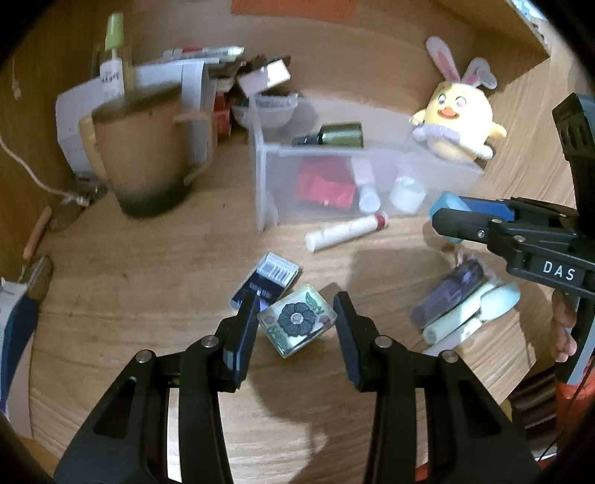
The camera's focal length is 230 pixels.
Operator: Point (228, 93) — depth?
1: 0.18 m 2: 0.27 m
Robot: 2
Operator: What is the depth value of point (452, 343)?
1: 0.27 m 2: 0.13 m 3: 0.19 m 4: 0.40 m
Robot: 2
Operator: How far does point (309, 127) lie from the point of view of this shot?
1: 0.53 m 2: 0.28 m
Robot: 2
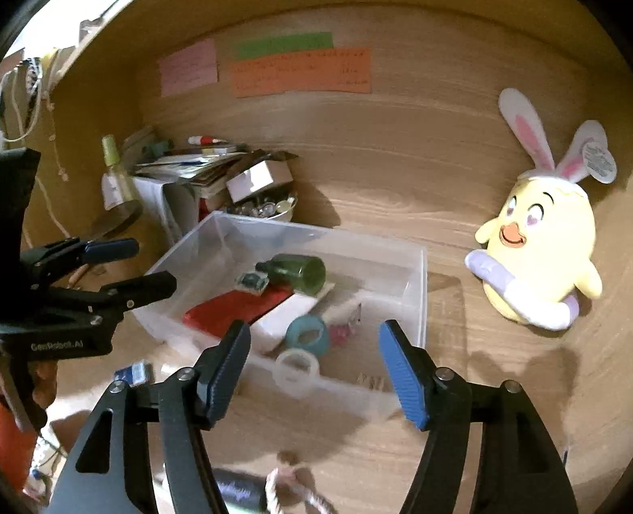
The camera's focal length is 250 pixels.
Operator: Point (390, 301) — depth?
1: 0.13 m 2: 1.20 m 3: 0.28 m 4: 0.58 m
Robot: 3
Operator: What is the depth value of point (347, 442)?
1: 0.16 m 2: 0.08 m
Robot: 1
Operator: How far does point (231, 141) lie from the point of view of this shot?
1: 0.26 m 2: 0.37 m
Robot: 2
